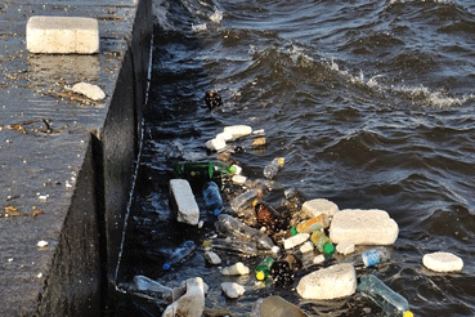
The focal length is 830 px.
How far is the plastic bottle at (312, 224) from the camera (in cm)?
682.4
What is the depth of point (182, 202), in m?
7.160
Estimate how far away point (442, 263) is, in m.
6.352
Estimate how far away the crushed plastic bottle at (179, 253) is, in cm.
656.1
